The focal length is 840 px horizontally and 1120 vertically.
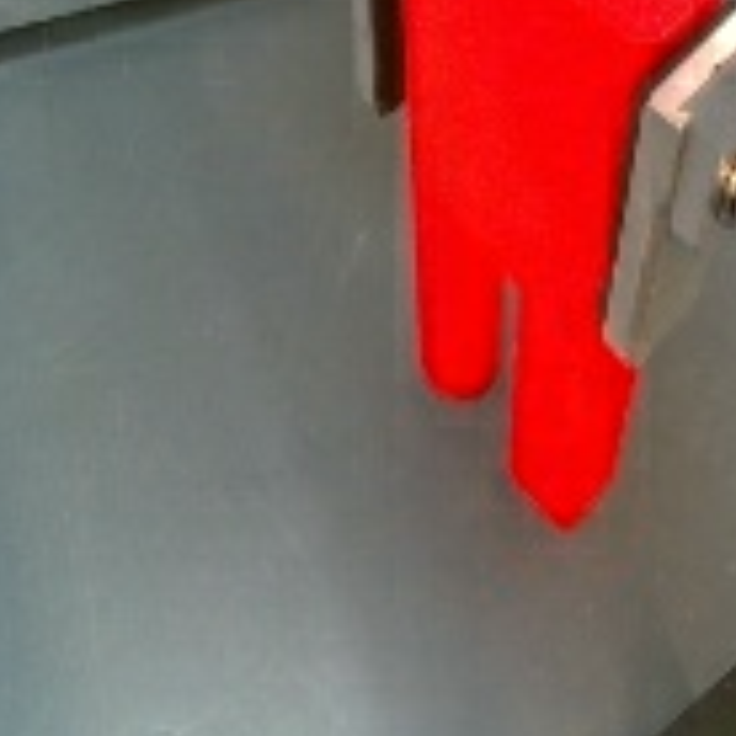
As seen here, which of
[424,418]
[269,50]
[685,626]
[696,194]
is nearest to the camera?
[696,194]

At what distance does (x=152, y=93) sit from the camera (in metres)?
0.258

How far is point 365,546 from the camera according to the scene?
0.186m

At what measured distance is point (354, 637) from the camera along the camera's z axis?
177 millimetres

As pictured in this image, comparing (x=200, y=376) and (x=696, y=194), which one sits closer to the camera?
(x=696, y=194)

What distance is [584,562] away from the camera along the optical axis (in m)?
0.179

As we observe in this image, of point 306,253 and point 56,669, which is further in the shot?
point 306,253

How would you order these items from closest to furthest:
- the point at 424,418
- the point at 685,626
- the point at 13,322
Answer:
the point at 685,626, the point at 424,418, the point at 13,322

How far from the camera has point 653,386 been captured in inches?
7.73

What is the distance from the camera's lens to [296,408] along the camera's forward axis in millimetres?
203

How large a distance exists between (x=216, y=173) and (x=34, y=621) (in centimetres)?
10.2

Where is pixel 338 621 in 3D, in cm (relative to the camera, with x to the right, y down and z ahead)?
(-0.6, 4.0, 17.8)

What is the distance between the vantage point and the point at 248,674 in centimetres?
17.5

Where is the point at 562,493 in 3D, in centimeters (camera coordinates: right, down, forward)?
(4.1, 2.0, 17.2)

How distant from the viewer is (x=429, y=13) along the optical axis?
0.431 ft

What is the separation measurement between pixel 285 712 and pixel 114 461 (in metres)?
0.063

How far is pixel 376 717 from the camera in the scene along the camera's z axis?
169mm

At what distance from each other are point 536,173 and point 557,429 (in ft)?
0.149

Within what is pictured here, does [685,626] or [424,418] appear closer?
[685,626]

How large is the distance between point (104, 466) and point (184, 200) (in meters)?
0.064

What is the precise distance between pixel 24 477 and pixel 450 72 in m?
0.126

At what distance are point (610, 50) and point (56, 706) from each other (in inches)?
5.66

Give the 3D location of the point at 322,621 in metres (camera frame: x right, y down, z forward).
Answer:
(-0.009, 0.040, 0.179)
